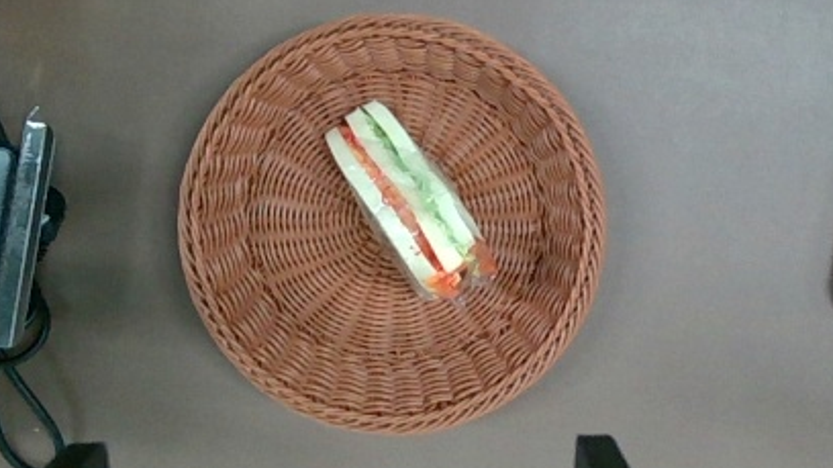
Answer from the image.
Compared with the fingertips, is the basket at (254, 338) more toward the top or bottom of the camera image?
top
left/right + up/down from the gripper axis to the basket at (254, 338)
left 12.8 cm / down 12.4 cm
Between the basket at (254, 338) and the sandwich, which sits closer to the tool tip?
sandwich
